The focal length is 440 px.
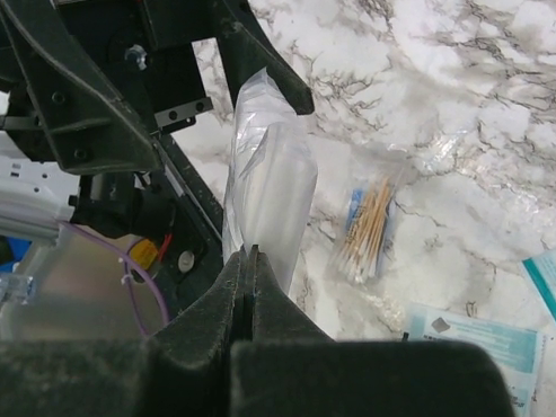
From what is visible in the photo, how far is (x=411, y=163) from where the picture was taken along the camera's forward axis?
0.414m

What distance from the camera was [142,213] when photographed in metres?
0.573

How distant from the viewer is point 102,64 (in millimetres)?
246

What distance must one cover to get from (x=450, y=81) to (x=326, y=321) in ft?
0.834

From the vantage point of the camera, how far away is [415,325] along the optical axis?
37.2 cm

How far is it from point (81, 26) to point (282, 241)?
0.594 ft

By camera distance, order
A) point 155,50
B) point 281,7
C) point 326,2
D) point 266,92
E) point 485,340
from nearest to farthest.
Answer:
point 266,92
point 155,50
point 485,340
point 326,2
point 281,7

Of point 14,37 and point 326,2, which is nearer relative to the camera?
point 14,37

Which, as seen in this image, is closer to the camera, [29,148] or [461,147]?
[29,148]

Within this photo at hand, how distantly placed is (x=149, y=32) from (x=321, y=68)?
29.8cm

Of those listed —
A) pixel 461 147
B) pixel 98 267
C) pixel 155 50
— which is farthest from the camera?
pixel 98 267

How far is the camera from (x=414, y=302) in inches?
14.91

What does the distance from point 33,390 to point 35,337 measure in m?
0.908

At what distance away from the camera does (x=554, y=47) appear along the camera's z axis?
0.359 meters

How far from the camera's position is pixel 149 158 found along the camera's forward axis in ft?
0.616

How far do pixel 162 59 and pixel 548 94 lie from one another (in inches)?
11.79

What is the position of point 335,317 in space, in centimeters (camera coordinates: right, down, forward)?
(5.4, 10.3, 42.3)

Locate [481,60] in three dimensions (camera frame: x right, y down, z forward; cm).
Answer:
(18.2, -13.3, 39.6)

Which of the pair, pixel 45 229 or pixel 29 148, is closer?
pixel 29 148

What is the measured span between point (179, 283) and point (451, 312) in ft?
1.136

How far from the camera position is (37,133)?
34.2cm

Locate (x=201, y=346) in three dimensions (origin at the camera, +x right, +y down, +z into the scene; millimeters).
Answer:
(-12, 22, 72)

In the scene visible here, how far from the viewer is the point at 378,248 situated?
16.01 inches
